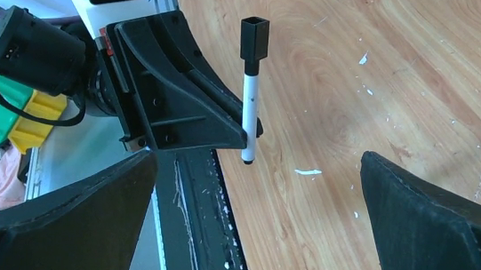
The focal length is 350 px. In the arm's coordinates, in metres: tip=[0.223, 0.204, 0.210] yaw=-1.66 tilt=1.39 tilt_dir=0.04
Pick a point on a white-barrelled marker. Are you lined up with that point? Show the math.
White-barrelled marker: at (253, 27)
Spot straight below the gripper: (399, 226)
Gap right in the picture ≈ -0.005 m
Gap up in the picture ≈ 0.077 m
Picture right, in the arm's axes = (cos(yaw), sin(yaw)) = (cos(-1.66), sin(-1.66)) = (-0.089, -0.996)
Picture up, in the arm's axes = (-sin(yaw), cos(yaw)) = (0.996, -0.089)
Move = gap right × picture right + gap up × picture up = -0.005 × (-0.089, -0.996) + 0.077 × (0.996, -0.089) = (0.077, -0.002) m
New position = tip + move = (0.223, 0.204) + (0.077, -0.002) = (0.300, 0.202) m
Distance to move = √(0.077² + (-0.002)²) = 0.077 m
Lined up (within 0.02 m)? 0.077 ≥ 0.02, so no
